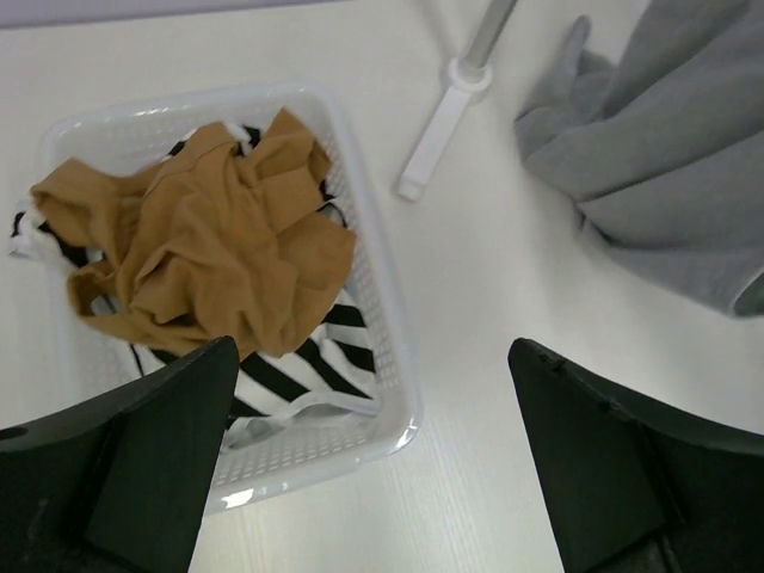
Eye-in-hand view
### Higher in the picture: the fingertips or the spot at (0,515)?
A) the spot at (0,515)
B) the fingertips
B) the fingertips

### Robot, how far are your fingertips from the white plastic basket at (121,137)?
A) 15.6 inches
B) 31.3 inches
A) 15.6 inches

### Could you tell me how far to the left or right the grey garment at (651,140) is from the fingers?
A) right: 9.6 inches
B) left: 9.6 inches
A) right: 9.6 inches

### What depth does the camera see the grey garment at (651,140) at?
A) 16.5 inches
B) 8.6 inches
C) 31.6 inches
A) 16.5 inches

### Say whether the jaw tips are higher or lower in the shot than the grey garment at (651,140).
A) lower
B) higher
A) lower

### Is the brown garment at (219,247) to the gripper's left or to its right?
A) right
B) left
B) left

